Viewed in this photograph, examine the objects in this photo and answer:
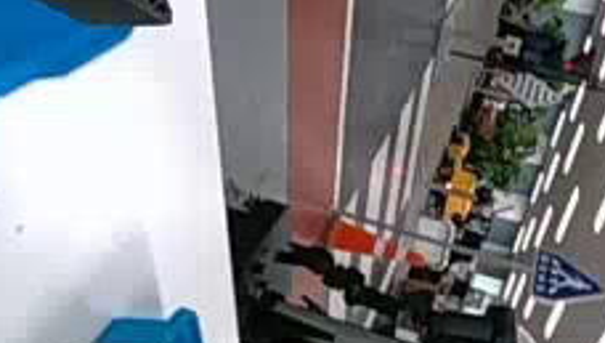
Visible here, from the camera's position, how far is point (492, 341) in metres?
1.887

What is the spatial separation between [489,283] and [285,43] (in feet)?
28.430

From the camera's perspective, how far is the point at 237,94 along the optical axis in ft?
8.126

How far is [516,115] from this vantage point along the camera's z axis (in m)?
11.826

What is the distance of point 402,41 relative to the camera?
5.145 metres

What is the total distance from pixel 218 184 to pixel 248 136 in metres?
1.979

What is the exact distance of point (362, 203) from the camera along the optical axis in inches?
208.30

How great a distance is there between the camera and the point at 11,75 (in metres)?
0.320

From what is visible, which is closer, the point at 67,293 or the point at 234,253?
the point at 67,293

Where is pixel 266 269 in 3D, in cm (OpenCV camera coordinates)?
(-12.9, 37.4, 220.8)

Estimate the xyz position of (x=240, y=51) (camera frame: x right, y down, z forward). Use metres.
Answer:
(-0.246, -0.489, 2.419)

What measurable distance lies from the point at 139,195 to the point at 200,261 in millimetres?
181

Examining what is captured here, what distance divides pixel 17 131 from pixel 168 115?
0.179 m

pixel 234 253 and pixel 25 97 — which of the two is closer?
pixel 25 97

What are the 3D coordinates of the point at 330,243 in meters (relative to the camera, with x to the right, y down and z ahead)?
(0.220, 0.539, 4.307)

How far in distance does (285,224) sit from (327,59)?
4.776 ft

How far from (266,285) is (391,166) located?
13.114ft

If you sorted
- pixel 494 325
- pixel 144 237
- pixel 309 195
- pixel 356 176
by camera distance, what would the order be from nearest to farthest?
pixel 144 237, pixel 494 325, pixel 309 195, pixel 356 176

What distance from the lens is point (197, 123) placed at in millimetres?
648

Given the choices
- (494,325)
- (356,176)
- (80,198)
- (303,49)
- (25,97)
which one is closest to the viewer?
(25,97)

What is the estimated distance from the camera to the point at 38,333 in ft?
1.634

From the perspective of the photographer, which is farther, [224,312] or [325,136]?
[325,136]

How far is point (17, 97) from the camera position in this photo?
1.371 ft
